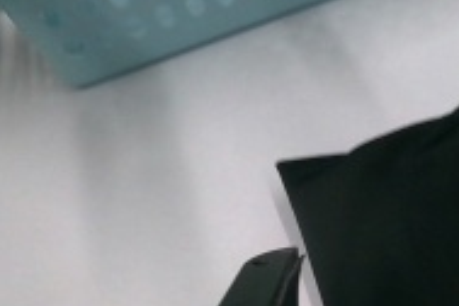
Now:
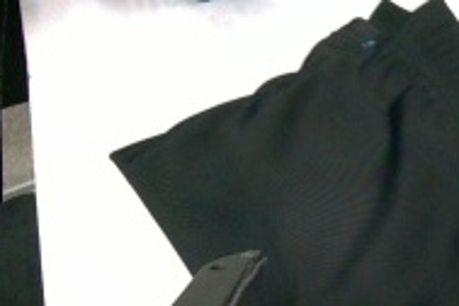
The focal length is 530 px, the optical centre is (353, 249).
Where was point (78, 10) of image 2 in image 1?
out of view
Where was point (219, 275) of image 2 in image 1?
on the gripper
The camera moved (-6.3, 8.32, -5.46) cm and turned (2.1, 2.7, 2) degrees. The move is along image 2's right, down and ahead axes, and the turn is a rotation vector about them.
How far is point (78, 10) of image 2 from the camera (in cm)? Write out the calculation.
In image 1: out of view, so can't triangulate
Depth ≈ 33.0 cm
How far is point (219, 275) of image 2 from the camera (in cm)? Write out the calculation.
In image 1: it moves with the camera, so can't triangulate
Depth ≈ 9.0 cm
